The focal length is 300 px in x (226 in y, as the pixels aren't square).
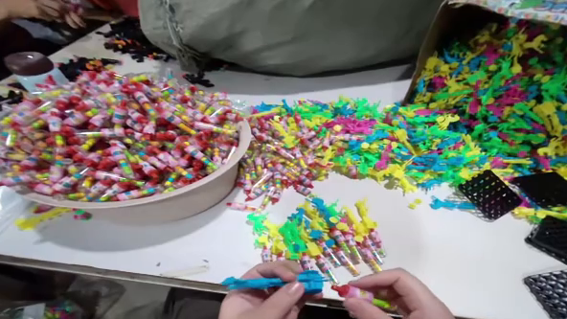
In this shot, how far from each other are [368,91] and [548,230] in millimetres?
595

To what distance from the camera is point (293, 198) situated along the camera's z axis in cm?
51.3

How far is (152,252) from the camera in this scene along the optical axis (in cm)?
43.2

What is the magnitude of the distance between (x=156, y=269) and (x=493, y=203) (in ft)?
1.83

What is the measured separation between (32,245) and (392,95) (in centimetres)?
84.8

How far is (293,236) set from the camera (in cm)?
43.2

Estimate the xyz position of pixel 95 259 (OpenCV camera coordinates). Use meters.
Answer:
(-0.275, 0.194, 0.427)

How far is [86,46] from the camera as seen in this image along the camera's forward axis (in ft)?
3.61

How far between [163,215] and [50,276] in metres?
0.89

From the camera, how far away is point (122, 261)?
42.0 cm

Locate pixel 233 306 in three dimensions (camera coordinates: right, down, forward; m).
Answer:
(-0.039, 0.146, 0.201)

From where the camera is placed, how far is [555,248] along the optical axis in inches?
15.96

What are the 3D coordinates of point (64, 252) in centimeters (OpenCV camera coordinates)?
(-32.7, 18.5, 44.2)

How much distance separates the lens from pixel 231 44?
2.665 ft

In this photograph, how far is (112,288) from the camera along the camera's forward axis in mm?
937

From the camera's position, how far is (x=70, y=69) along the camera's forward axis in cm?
88.5
